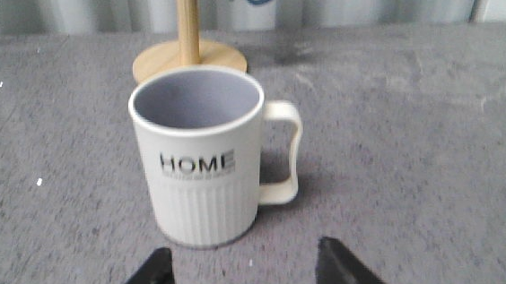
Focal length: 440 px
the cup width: 10.1 centimeters.
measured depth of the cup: 24.6 centimeters.
